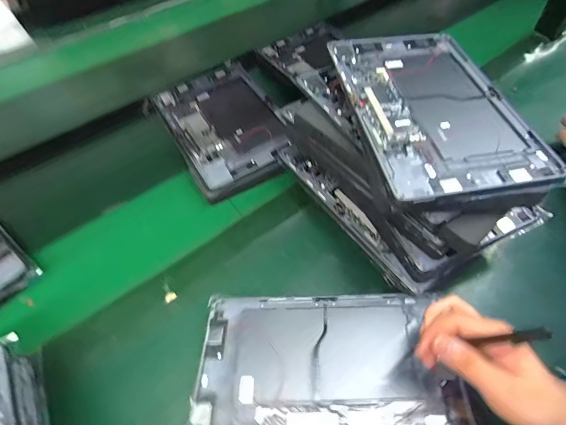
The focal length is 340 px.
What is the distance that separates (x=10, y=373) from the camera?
310mm

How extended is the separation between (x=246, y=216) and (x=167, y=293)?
134mm

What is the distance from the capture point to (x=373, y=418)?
29.8 cm

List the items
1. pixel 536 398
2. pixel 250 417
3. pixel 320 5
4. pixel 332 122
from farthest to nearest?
pixel 320 5 → pixel 332 122 → pixel 250 417 → pixel 536 398

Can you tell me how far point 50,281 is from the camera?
0.47 m

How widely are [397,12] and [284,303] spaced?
92.1 cm

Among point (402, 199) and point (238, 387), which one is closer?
point (402, 199)

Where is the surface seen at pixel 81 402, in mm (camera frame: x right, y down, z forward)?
(-196, 187, 353)

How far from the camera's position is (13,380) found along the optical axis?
30.9cm

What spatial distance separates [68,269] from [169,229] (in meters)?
0.14

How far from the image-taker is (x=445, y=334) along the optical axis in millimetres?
261

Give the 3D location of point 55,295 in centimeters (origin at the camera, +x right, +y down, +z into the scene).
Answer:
(-29.2, 10.8, 46.8)

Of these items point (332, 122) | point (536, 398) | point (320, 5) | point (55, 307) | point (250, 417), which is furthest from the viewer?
point (320, 5)

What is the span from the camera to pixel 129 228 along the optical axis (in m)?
0.53

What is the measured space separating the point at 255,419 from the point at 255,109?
0.44 metres

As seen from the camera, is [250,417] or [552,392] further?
[250,417]

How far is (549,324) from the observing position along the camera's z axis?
0.36 metres

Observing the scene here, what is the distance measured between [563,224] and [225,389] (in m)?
0.43

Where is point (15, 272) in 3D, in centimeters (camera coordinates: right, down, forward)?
(-31.1, 7.0, 42.8)

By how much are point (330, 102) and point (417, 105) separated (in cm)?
10.2

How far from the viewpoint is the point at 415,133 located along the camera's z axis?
318 mm

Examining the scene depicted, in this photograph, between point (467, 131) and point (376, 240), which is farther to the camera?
point (376, 240)

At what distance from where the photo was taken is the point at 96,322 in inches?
15.15
